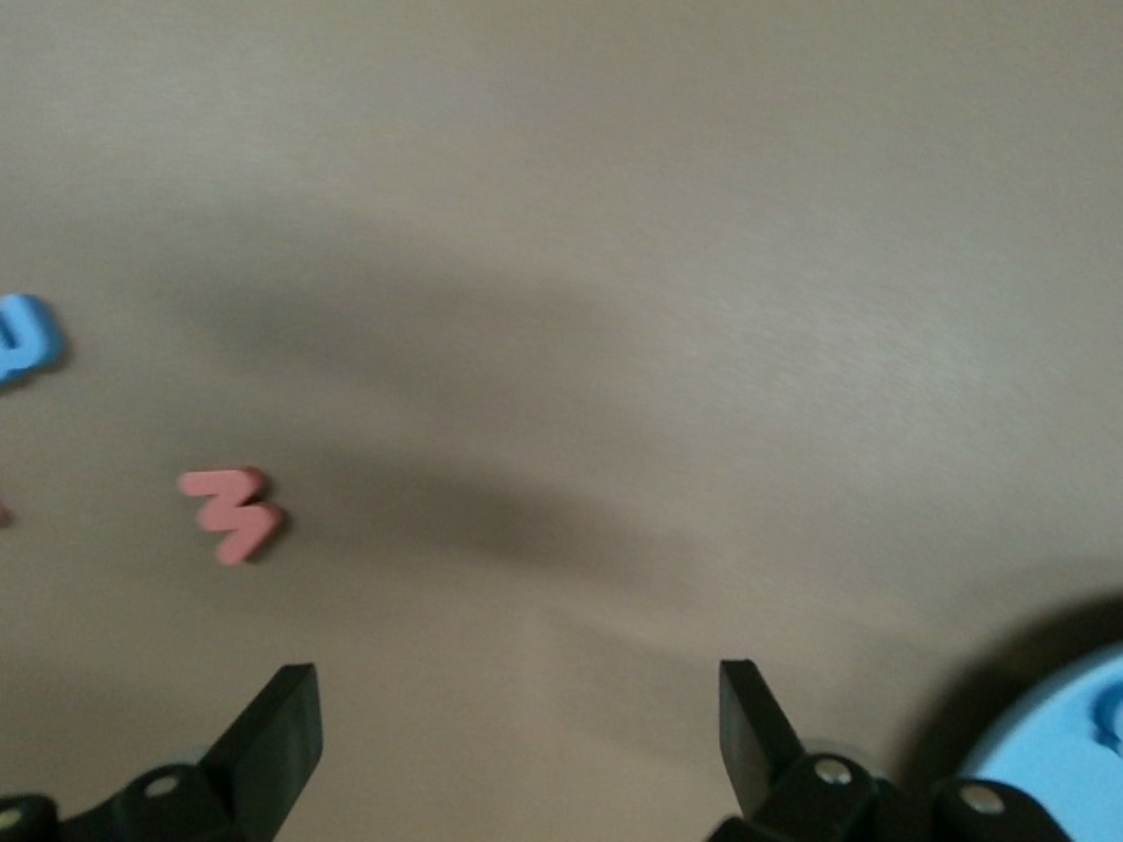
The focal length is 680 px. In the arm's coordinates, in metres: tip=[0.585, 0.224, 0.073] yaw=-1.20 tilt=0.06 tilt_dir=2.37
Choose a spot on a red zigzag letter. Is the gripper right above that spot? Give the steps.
Red zigzag letter: pixel (232, 486)
Spot straight below the gripper: (545, 561)
Gap right in the picture ≈ -0.107 m
Gap up in the picture ≈ 0.029 m
Picture right, in the arm's axes = (cos(yaw), sin(yaw)) = (cos(-1.20), sin(-1.20)) = (0.362, -0.932)
Picture up, in the arm's axes = (-sin(yaw), cos(yaw)) = (0.932, 0.362)
Move = gap right · picture right + gap up · picture up = -0.107 · (0.362, -0.932) + 0.029 · (0.932, 0.362) = (-0.012, 0.110) m
New position = tip + move = (0.585, 0.224) + (-0.012, 0.110) = (0.573, 0.334) m
Length of the move = √((-0.012)² + 0.110²) = 0.111 m
Lined up (within 0.02 m)? 0.111 ≥ 0.02, so no
